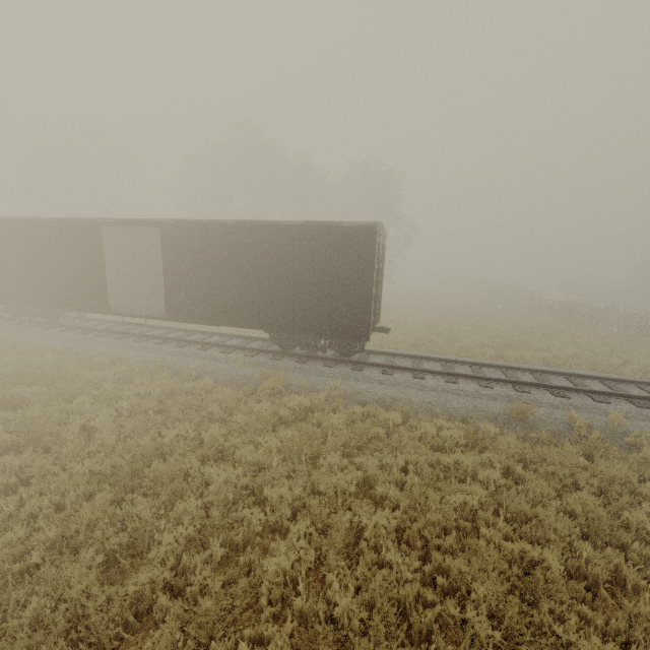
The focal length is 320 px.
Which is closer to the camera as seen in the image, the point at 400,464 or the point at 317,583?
the point at 317,583

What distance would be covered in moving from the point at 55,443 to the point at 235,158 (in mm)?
34660

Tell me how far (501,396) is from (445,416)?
230 cm

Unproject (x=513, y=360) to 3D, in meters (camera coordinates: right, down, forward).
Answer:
(7.95, 1.48, 13.71)

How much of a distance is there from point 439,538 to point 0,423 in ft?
31.7

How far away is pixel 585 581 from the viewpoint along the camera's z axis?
4613 mm

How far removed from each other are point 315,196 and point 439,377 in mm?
25268

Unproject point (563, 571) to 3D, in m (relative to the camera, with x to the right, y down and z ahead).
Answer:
(3.52, 3.64, 4.81)

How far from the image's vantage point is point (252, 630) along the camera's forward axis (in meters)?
4.02

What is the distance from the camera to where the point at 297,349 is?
44.2 feet

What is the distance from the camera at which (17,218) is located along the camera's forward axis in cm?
1391

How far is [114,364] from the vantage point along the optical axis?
39.1ft

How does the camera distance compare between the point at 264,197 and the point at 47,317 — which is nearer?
the point at 47,317

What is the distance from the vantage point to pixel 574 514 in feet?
19.1

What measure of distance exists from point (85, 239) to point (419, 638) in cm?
1570

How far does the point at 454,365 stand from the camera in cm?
1235

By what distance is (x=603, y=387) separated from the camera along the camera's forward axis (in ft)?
35.1

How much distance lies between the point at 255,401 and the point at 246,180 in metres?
30.0

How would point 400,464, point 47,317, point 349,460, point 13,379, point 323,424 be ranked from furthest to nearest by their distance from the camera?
point 47,317 > point 13,379 > point 323,424 > point 349,460 > point 400,464

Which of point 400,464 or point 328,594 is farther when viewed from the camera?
point 400,464

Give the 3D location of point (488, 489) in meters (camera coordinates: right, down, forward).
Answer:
(3.23, 3.25, 6.44)

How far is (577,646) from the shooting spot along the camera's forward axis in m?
3.72

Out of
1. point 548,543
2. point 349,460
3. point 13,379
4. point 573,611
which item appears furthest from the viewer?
point 13,379
